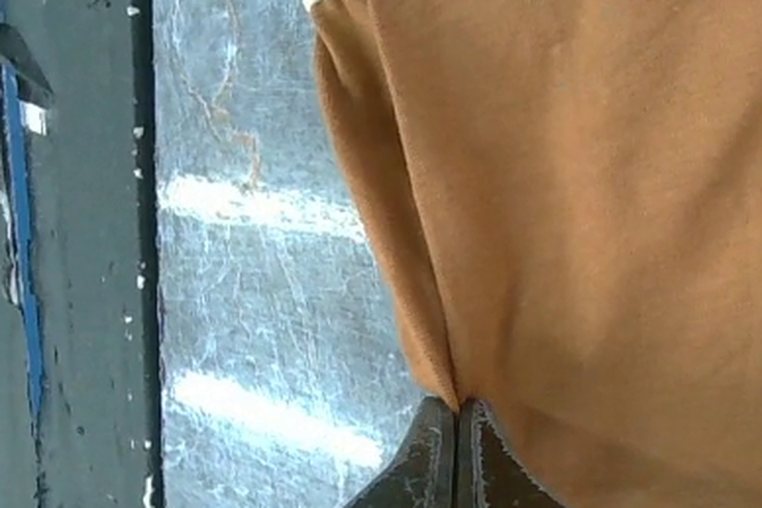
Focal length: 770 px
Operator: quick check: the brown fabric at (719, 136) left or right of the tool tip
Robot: right
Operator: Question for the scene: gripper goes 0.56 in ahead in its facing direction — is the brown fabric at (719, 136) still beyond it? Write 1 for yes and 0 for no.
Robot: 1
